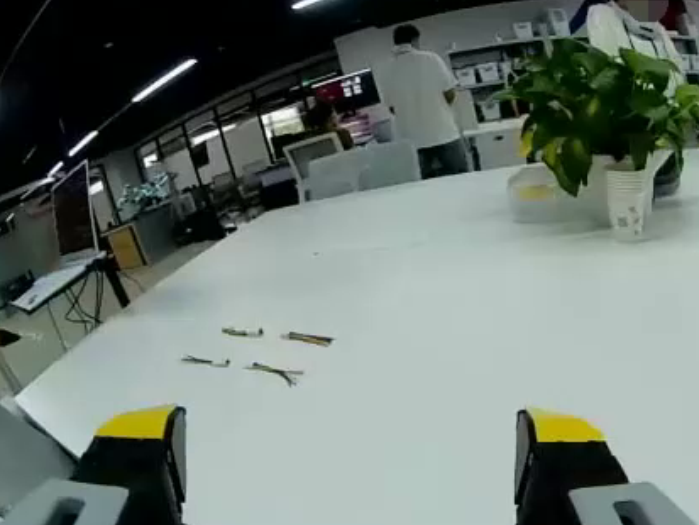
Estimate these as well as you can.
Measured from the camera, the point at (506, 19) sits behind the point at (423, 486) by 153.9 in.
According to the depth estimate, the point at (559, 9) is 147.6 in from the camera.
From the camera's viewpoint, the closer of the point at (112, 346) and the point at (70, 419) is the point at (70, 419).
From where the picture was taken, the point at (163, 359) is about 19.5 in away.
